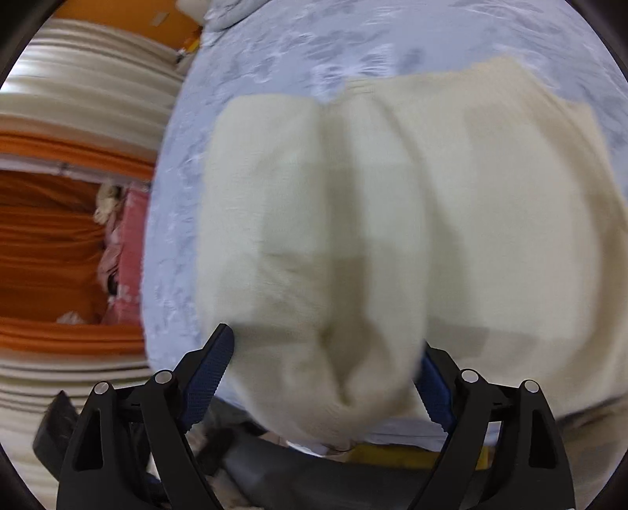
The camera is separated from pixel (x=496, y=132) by 13.0 cm.
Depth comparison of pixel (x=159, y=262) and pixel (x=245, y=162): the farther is pixel (x=159, y=262).
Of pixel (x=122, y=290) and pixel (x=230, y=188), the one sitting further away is pixel (x=122, y=290).
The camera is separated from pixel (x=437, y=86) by 15.6 cm.
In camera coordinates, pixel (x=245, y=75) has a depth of 37.0 cm.
